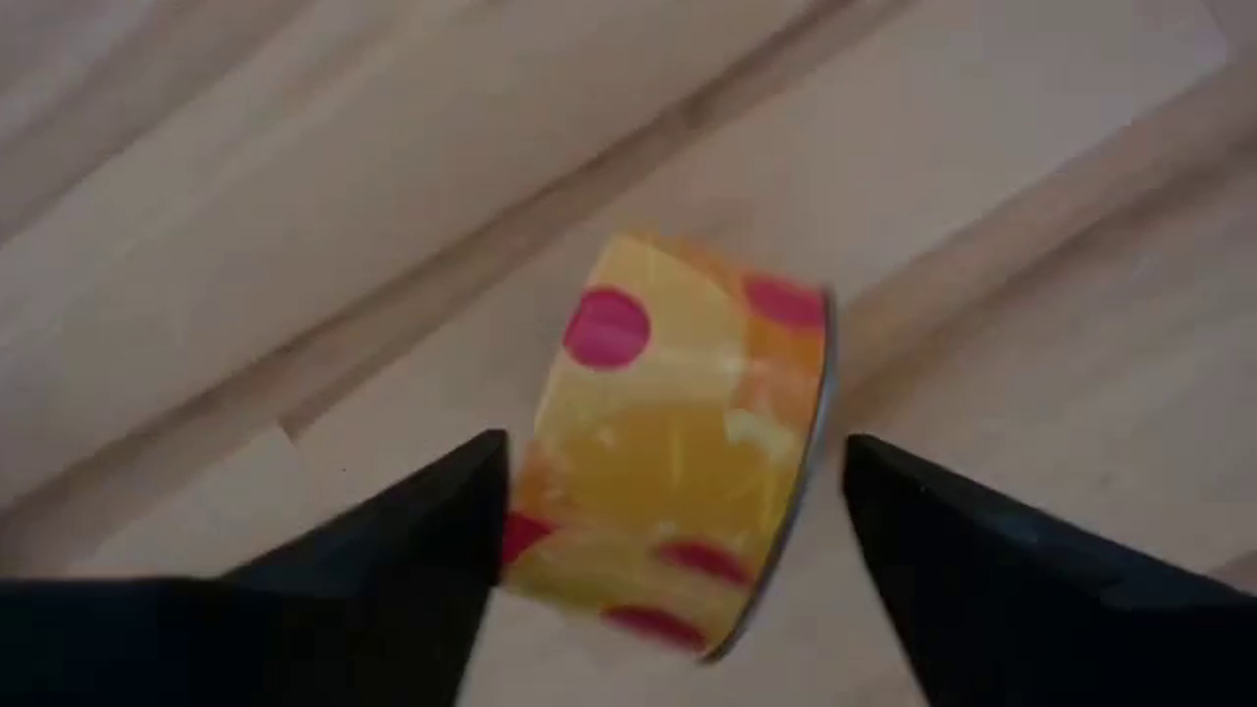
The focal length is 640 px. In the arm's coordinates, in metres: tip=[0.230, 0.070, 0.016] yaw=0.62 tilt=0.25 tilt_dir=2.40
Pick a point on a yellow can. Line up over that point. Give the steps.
Yellow can: at (672, 468)
Spot straight below the gripper: (692, 471)
Gap right in the image ≈ -0.004 m
Gap up in the image ≈ 0.009 m
Image right, in the arm's axes = (cos(yaw), sin(yaw)) = (cos(0.62), sin(0.62)) = (0.814, 0.581)
Image up, in the arm's axes = (-sin(yaw), cos(yaw)) = (-0.581, 0.814)
Move = gap right · image right + gap up · image up = -0.004 · (0.814, 0.581) + 0.009 · (-0.581, 0.814) = (-0.008, 0.005) m
New position = tip + move = (0.230, 0.070) + (-0.008, 0.005) = (0.222, 0.075) m
Distance to move = √((-0.008)² + 0.005²) = 0.009 m
Lined up to begin with (within 0.02 m)? 0.009 < 0.02, so yes
